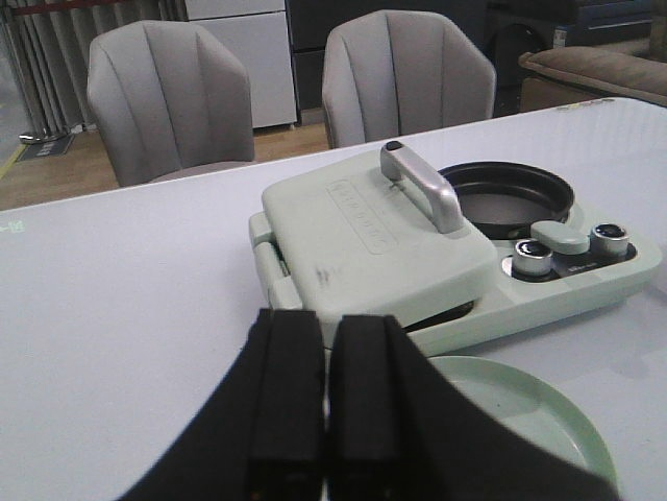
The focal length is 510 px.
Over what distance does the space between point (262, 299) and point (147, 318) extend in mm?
123

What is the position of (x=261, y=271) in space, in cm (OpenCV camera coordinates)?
(-7.2, 4.3, 49.8)

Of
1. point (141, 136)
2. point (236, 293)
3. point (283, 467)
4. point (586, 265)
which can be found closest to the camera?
point (283, 467)

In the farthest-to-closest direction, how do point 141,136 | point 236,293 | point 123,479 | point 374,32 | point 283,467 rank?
point 141,136, point 374,32, point 236,293, point 123,479, point 283,467

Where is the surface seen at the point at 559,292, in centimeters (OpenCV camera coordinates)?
(19.5, 5.7, 44.6)

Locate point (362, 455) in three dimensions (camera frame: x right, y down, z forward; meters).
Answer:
(0.004, 0.034, 0.077)

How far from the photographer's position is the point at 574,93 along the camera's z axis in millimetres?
1694

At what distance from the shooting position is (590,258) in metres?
0.482

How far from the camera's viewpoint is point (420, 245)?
0.436 m

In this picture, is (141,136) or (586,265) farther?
(141,136)

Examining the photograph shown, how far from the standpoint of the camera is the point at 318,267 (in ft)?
1.441

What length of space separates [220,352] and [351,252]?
6.59 inches

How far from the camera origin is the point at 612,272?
0.462m

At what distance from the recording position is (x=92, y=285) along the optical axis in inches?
24.35

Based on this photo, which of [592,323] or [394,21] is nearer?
[592,323]

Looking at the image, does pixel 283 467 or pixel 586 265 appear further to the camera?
pixel 586 265

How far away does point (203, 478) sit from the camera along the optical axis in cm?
6.4

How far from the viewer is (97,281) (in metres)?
0.625

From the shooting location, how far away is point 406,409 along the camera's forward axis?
0.262 feet

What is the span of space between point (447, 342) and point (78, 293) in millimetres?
433

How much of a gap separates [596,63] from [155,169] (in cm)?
146.0

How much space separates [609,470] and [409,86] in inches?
48.51

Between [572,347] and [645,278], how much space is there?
0.092 m
